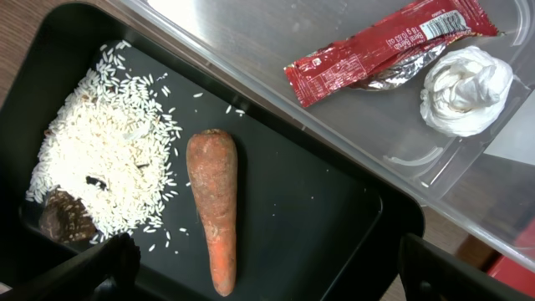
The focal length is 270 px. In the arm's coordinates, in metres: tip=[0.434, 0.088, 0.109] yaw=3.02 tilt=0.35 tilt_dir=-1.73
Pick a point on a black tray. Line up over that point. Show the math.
Black tray: pixel (326, 220)
Spot straight below the gripper: (264, 180)
Error right in the picture ≈ 0.049 m
Error up in the picture ≈ -0.032 m
Picture right, in the arm's axes = (cos(yaw), sin(yaw)) = (cos(3.02), sin(3.02)) = (-0.993, 0.121)
Picture up, in the arm's axes = (-sin(yaw), cos(yaw)) = (-0.121, -0.993)
Move = error right × picture right + error up × picture up = 0.049 × (-0.993, 0.121) + (-0.032) × (-0.121, -0.993) = (-0.045, 0.038) m
New position = tip + move = (0.434, 0.088) + (-0.045, 0.038) = (0.389, 0.126) m
Distance to move = √((-0.045)² + 0.038²) = 0.059 m
Already lined up (within 0.02 m)? 0.059 ≥ 0.02, so no
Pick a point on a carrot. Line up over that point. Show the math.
Carrot: pixel (211, 153)
Spot straight below the gripper: (264, 180)
Error right in the picture ≈ -0.035 m
Error up in the picture ≈ 0.025 m
Picture right, in the arm's axes = (cos(yaw), sin(yaw)) = (cos(3.02), sin(3.02)) = (-0.993, 0.121)
Picture up, in the arm's axes = (-sin(yaw), cos(yaw)) = (-0.121, -0.993)
Move = error right × picture right + error up × picture up = -0.035 × (-0.993, 0.121) + 0.025 × (-0.121, -0.993) = (0.032, -0.029) m
New position = tip + move = (0.434, 0.088) + (0.032, -0.029) = (0.466, 0.059) m
Distance to move = √(0.032² + (-0.029)²) = 0.043 m
Already lined up (within 0.02 m)? 0.043 ≥ 0.02, so no
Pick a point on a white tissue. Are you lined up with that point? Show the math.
White tissue: pixel (469, 79)
Spot straight below the gripper: (264, 180)
Error right in the picture ≈ 0.119 m
Error up in the picture ≈ 0.071 m
Picture right, in the arm's axes = (cos(yaw), sin(yaw)) = (cos(3.02), sin(3.02)) = (-0.993, 0.121)
Picture up, in the arm's axes = (-sin(yaw), cos(yaw)) = (-0.121, -0.993)
Move = error right × picture right + error up × picture up = 0.119 × (-0.993, 0.121) + 0.071 × (-0.121, -0.993) = (-0.127, -0.056) m
New position = tip + move = (0.434, 0.088) + (-0.127, -0.056) = (0.307, 0.032) m
Distance to move = √((-0.127)² + (-0.056)²) = 0.139 m
Lined up (within 0.02 m)? 0.139 ≥ 0.02, so no
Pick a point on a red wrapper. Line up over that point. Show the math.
Red wrapper: pixel (433, 22)
Spot straight below the gripper: (264, 180)
Error right in the picture ≈ 0.106 m
Error up in the picture ≈ 0.110 m
Picture right, in the arm's axes = (cos(yaw), sin(yaw)) = (cos(3.02), sin(3.02)) = (-0.993, 0.121)
Picture up, in the arm's axes = (-sin(yaw), cos(yaw)) = (-0.121, -0.993)
Move = error right × picture right + error up × picture up = 0.106 × (-0.993, 0.121) + 0.110 × (-0.121, -0.993) = (-0.119, -0.096) m
New position = tip + move = (0.434, 0.088) + (-0.119, -0.096) = (0.315, -0.008) m
Distance to move = √((-0.119)² + (-0.096)²) = 0.153 m
Already lined up (within 0.02 m)? 0.153 ≥ 0.02, so no
